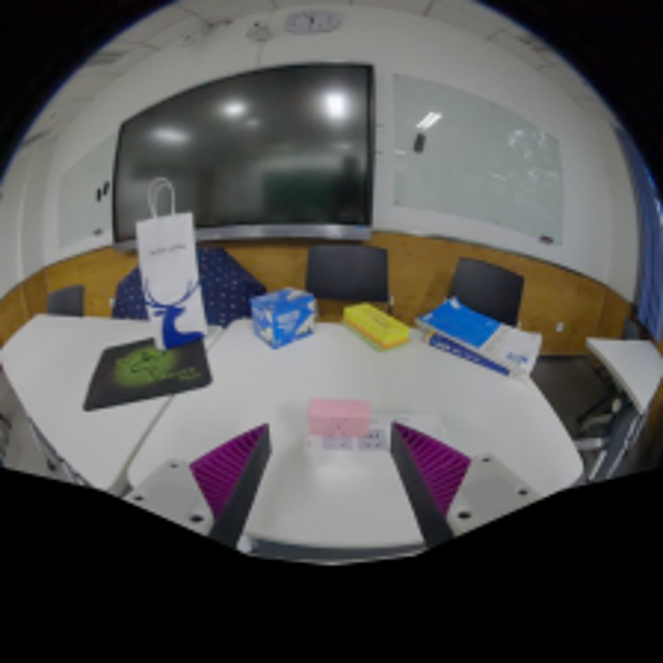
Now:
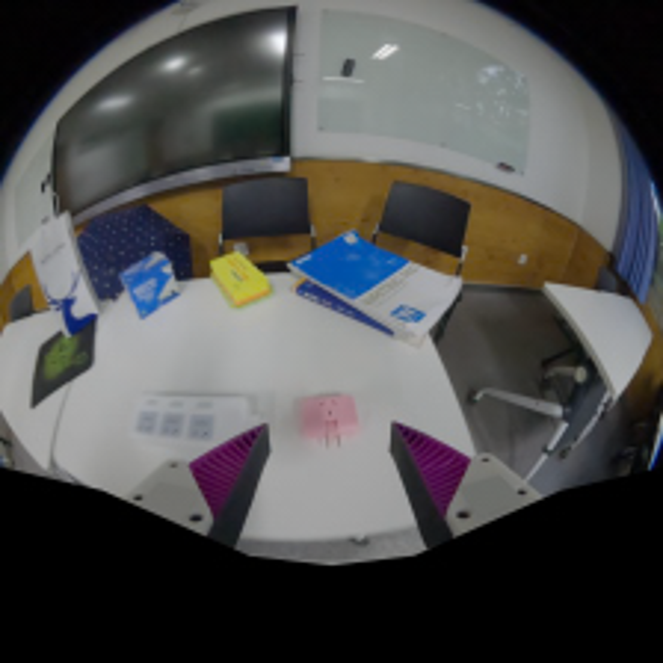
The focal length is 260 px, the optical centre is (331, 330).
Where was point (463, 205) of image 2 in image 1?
[518, 279]
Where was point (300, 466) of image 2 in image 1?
hidden
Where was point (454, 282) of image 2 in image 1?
[536, 338]
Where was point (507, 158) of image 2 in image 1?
[546, 230]
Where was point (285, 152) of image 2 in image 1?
[368, 222]
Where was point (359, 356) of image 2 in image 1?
[492, 389]
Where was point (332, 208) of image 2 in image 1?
[402, 281]
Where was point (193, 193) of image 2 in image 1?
[272, 248]
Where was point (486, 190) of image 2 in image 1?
[531, 264]
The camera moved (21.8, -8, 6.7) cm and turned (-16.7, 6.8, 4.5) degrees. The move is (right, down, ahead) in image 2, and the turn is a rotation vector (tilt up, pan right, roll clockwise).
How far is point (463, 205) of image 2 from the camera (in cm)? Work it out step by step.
In image 1: (518, 279)
Lens distortion: too large to triangulate
Depth by eye ~ 103.0 cm
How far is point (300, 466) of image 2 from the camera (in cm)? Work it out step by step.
In image 1: hidden, so can't triangulate
Depth by eye ~ 27.5 cm
